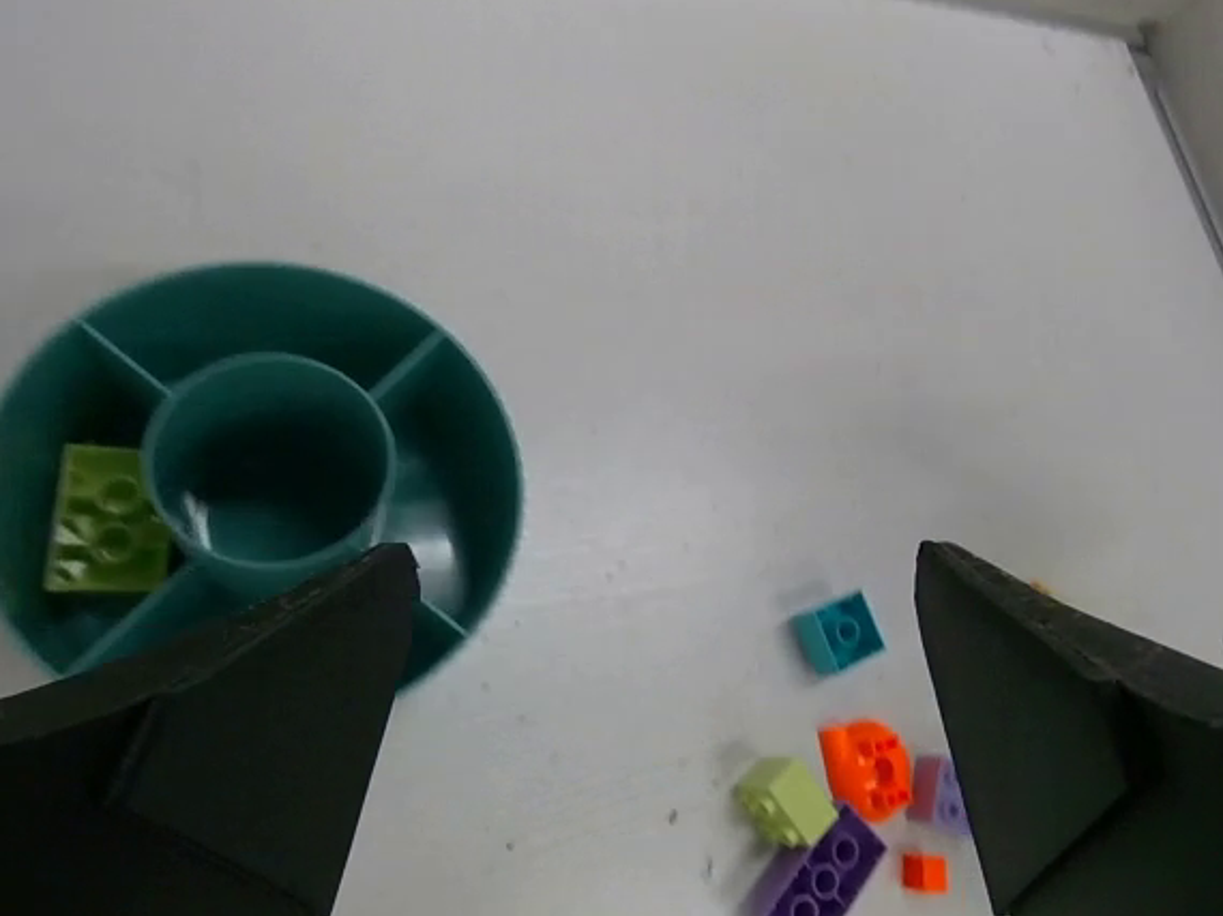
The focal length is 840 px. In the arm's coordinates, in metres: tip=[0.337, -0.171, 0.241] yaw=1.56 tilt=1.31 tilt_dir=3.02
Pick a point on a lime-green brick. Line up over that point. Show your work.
Lime-green brick: at (794, 811)
Going straight down, the gripper lands at: (458, 705)
Error right in the picture ≈ 0.138 m
Error up in the picture ≈ -0.040 m
Picture right, in the arm's axes = (cos(yaw), sin(yaw)) = (cos(1.56), sin(1.56)) = (0.011, 1.000)
Picture up, in the arm's axes = (-sin(yaw), cos(yaw)) = (-1.000, 0.011)
Move = error right · picture right + error up · picture up = 0.138 · (0.011, 1.000) + (-0.040) · (-1.000, 0.011) = (0.042, 0.138) m
Target = tip + move = (0.337, -0.171) + (0.042, 0.138) = (0.379, -0.033) m
Distance to move = √(0.042² + 0.138²) = 0.144 m
Lined up already (within 0.02 m)? 0.144 ≥ 0.02, so no
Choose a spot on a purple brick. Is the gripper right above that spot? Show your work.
Purple brick: at (807, 887)
Going straight down, the gripper lands at: (458, 705)
Error right in the picture ≈ 0.151 m
Error up in the picture ≈ -0.069 m
Picture right, in the arm's axes = (cos(yaw), sin(yaw)) = (cos(1.56), sin(1.56)) = (0.011, 1.000)
Picture up, in the arm's axes = (-sin(yaw), cos(yaw)) = (-1.000, 0.011)
Move = error right · picture right + error up · picture up = 0.151 · (0.011, 1.000) + (-0.069) · (-1.000, 0.011) = (0.071, 0.150) m
Target = tip + move = (0.337, -0.171) + (0.071, 0.150) = (0.408, -0.021) m
Distance to move = √(0.071² + 0.150²) = 0.166 m
Lined up (within 0.02 m)? 0.166 ≥ 0.02, so no
